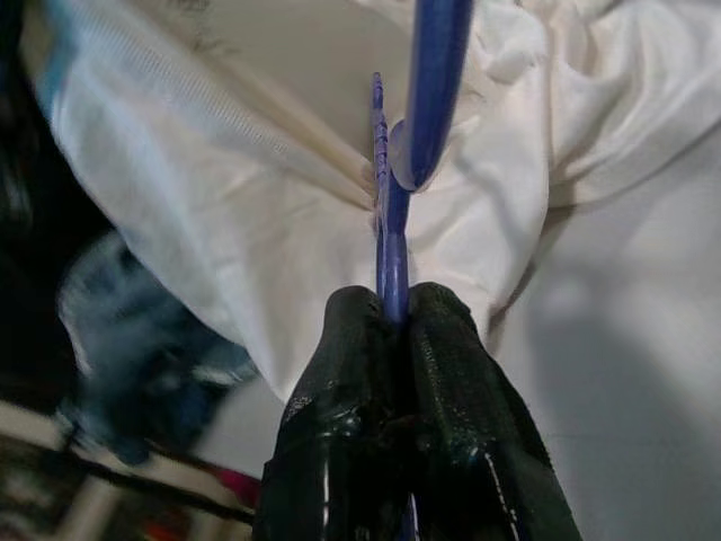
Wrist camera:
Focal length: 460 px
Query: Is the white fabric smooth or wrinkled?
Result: Wrinkled and bunched up
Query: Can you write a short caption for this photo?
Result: A black gripper holds a purple-blue plastic hanger over a white garment.
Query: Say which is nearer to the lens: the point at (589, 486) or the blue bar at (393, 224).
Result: The blue bar at (393, 224).
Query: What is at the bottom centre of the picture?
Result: It is a pair of black gripper fingers.
